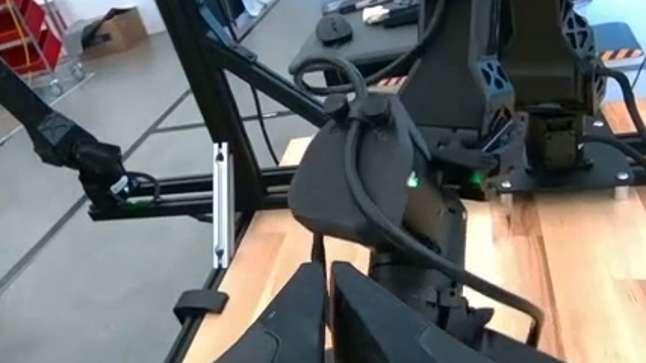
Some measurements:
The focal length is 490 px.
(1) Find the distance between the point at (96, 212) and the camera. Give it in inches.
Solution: Approx. 28.7 inches.
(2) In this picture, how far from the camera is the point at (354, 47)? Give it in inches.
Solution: Approx. 35.2 inches.
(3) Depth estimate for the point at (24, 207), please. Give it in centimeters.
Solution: Approx. 273.1 centimeters.
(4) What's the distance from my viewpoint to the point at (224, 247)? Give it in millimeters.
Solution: Approx. 581 millimeters.
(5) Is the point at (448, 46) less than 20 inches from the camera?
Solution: Yes.
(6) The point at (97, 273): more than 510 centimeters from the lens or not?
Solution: No.
